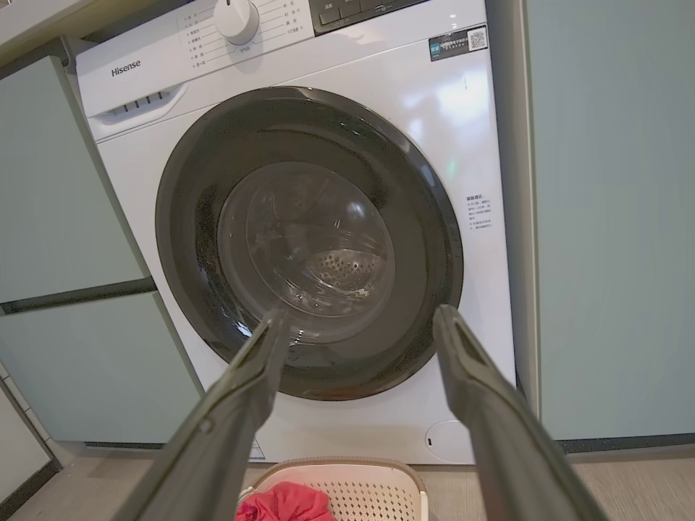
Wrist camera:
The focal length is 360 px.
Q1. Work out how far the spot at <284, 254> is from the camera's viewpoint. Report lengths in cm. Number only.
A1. 59.2

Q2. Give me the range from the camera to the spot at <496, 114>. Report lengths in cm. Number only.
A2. 43.2

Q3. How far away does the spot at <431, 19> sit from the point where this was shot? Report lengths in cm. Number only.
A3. 40.9

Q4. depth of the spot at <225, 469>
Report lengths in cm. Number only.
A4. 6.4

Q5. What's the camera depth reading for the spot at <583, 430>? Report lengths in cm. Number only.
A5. 58.3

